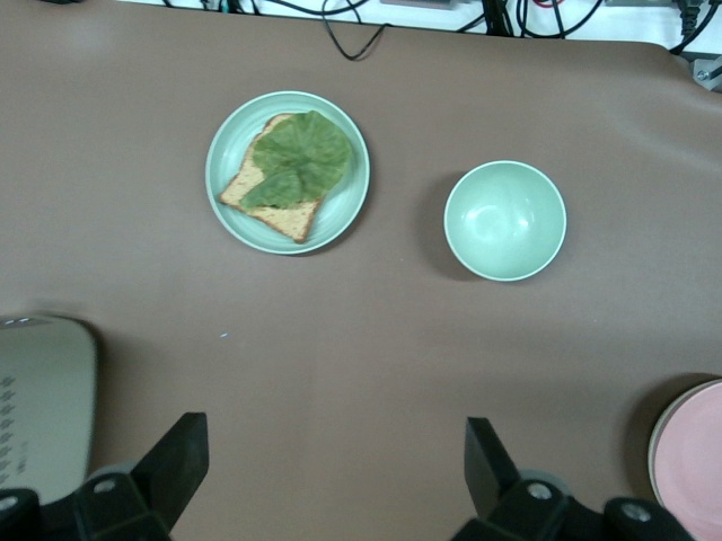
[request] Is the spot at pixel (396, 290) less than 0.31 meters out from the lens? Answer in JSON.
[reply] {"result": false}
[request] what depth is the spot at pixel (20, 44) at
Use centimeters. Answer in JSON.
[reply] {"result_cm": 57.1}
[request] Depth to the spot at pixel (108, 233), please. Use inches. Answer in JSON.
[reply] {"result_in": 22.1}
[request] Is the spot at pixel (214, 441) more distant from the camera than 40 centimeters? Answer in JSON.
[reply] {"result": true}
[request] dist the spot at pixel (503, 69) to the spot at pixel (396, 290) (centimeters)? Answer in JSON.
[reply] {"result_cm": 30.7}
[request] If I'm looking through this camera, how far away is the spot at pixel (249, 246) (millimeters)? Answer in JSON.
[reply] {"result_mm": 552}
